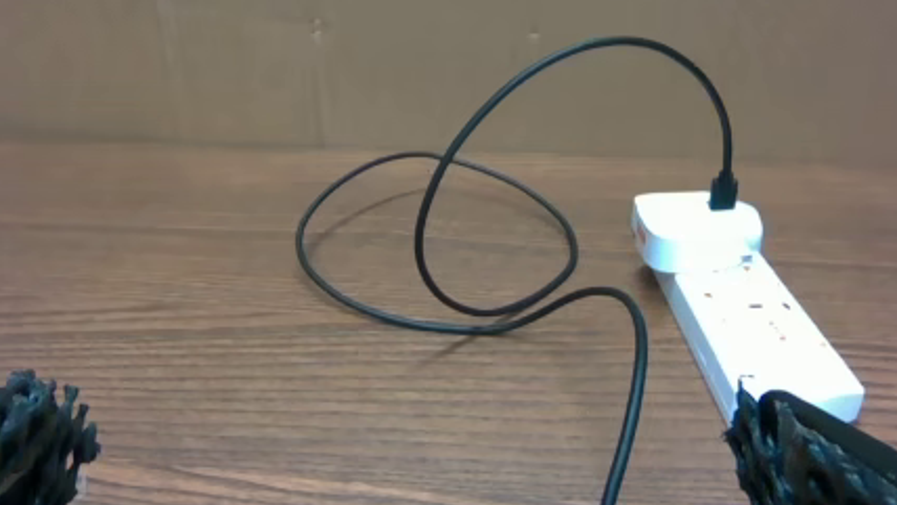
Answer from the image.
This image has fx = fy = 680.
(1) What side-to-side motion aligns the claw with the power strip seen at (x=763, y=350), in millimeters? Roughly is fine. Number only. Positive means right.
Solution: +173
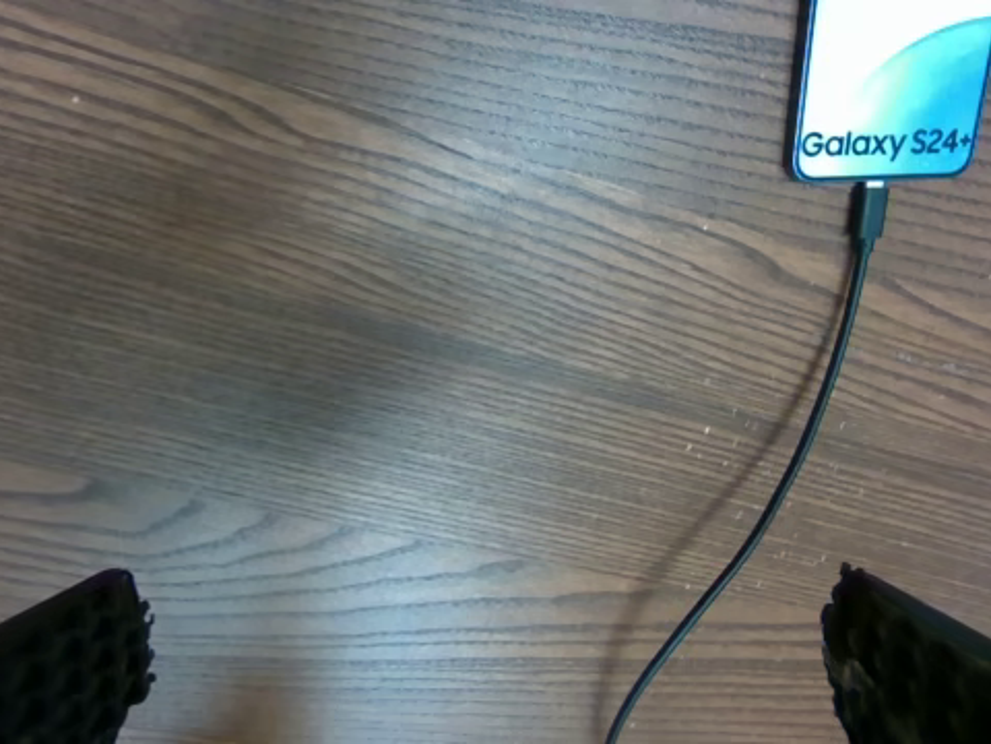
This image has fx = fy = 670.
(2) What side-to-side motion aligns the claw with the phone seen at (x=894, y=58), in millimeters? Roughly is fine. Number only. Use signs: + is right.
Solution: +158
